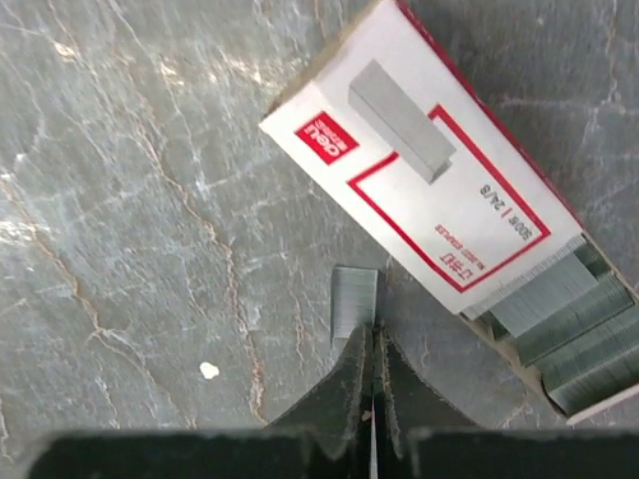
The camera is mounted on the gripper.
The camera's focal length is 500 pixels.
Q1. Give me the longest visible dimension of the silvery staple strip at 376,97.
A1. 2.6 cm.

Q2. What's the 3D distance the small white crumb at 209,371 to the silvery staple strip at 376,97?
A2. Straight line: 11.1 cm.

